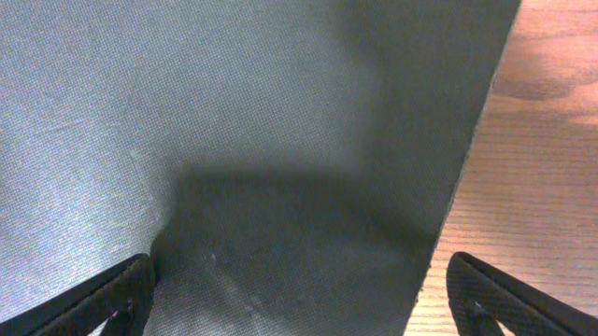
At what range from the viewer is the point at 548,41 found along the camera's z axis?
0.614ft

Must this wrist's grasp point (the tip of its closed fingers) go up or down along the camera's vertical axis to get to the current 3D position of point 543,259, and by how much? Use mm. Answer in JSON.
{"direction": "down", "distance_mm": 21}

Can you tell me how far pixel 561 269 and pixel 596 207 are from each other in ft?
0.141

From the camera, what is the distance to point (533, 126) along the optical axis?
18.4 cm

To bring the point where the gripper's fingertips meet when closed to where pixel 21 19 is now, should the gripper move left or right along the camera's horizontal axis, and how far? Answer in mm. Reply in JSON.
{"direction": "left", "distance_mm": 99}

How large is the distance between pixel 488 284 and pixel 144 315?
0.317 ft

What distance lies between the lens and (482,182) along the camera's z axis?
0.182 meters

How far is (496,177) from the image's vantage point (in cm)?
18.2

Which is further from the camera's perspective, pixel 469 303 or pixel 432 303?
pixel 432 303

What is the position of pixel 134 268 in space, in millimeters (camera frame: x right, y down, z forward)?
(-47, 29, 87)

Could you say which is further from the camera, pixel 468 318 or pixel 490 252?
pixel 490 252

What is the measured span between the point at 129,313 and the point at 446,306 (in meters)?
0.169

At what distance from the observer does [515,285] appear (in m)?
0.070

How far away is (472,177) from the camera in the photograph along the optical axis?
18.2 centimetres

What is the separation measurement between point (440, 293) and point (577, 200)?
0.100 m

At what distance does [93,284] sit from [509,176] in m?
0.210

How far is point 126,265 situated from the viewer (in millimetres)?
87

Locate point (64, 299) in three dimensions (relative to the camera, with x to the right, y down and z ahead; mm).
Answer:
(-52, 30, 68)

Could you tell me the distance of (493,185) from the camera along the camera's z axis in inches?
7.15

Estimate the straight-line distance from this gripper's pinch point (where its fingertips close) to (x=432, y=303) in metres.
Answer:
0.124

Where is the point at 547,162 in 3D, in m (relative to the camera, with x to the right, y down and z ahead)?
(0.152, -0.002, 0.182)

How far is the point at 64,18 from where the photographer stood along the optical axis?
0.362 feet

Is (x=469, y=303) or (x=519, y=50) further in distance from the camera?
(x=519, y=50)

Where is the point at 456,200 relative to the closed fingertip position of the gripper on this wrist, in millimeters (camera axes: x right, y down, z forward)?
(97, -15, 87)
